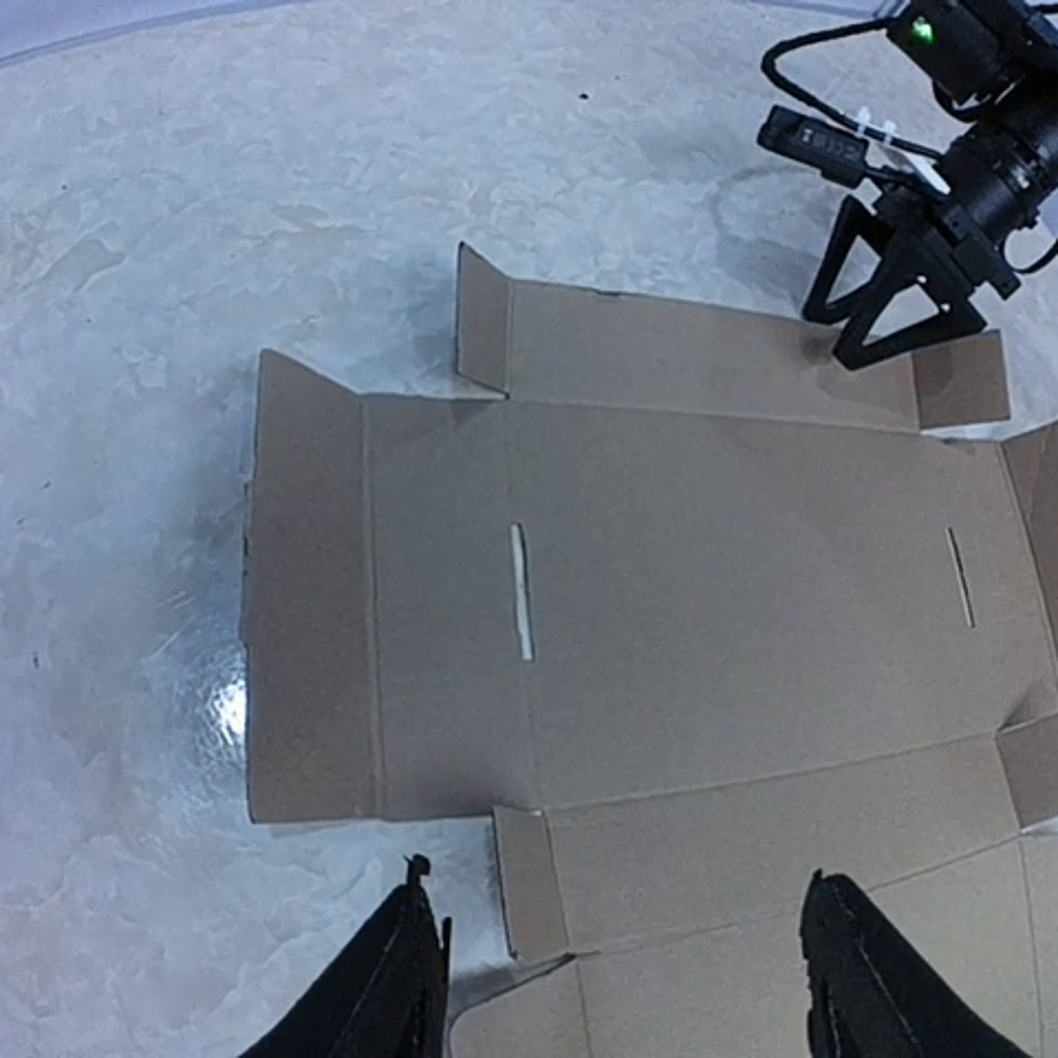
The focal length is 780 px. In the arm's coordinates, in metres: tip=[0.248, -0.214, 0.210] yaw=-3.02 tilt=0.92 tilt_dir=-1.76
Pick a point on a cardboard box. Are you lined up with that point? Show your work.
Cardboard box: pixel (671, 607)
Spot straight below the gripper: (421, 865)
Offset right in the image: about 0.105 m
Offset up in the image: about 0.112 m
Image right, in the arm's axes = (cos(yaw), sin(yaw)) = (cos(-3.02), sin(-3.02)) = (-0.993, -0.121)
Image up, in the arm's axes = (-sin(yaw), cos(yaw)) = (0.121, -0.993)
Move = offset right * image right + offset up * image up = 0.105 * (-0.993, -0.121) + 0.112 * (0.121, -0.993) = (-0.091, -0.124) m
Target = tip + move = (0.248, -0.214) + (-0.091, -0.124) = (0.157, -0.338) m
Length of the move = sqrt((-0.091)^2 + (-0.124)^2) = 0.154 m
Lined up (within 0.02 m)? 0.154 >= 0.02, so no
